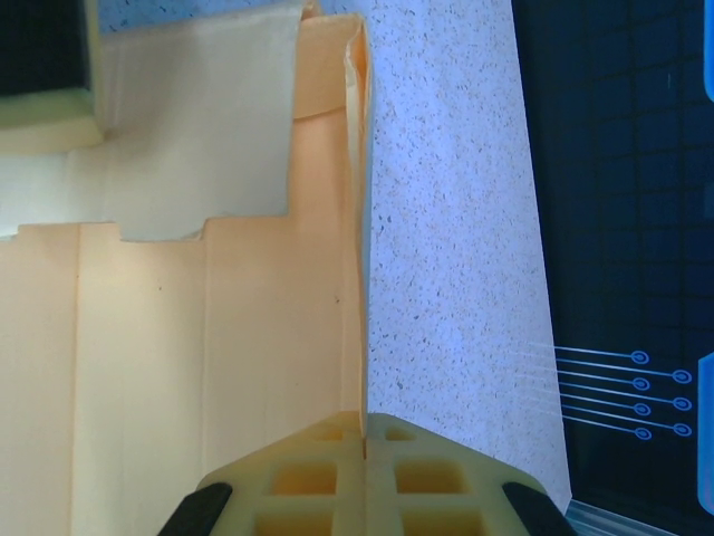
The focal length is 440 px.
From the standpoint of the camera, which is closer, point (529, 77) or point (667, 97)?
point (667, 97)

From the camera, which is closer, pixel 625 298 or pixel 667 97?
pixel 667 97

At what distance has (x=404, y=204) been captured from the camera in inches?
11.26

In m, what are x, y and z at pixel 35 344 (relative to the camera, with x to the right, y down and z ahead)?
(-0.104, 0.023, 0.139)

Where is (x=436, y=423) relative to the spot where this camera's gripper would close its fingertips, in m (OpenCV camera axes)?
(0.057, 0.078, 0.233)

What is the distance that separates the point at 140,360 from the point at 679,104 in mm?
463

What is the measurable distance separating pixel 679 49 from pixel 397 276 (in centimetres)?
32.4

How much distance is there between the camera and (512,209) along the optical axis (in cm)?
42.0

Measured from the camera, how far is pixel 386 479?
0.212ft

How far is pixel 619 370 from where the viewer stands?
20.33 inches

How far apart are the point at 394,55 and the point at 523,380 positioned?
345mm

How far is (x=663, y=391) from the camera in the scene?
1.621 ft

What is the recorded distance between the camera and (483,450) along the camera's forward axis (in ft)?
1.28

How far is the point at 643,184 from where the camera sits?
0.42 metres

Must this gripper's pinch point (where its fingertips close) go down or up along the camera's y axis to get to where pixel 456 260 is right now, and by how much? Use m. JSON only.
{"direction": "up", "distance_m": 0.044}

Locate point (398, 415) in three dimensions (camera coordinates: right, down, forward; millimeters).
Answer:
(27, 95, 289)

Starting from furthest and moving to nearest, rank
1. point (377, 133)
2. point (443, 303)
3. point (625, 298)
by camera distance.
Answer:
1. point (625, 298)
2. point (443, 303)
3. point (377, 133)

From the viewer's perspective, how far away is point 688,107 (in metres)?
0.38

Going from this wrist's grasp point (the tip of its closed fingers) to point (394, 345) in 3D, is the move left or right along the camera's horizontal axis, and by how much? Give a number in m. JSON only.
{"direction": "right", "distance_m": 0.022}

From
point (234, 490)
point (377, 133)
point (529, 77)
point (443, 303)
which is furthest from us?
point (529, 77)

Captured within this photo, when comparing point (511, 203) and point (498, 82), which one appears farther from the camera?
point (511, 203)

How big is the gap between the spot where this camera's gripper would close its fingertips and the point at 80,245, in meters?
0.12

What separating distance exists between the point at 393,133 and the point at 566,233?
30.5 centimetres

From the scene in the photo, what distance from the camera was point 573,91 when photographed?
16.80 inches

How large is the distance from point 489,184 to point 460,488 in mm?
346

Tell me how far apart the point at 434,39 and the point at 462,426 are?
29.6 cm

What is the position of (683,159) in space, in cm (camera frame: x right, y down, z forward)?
(29.8, -10.4, 39.6)
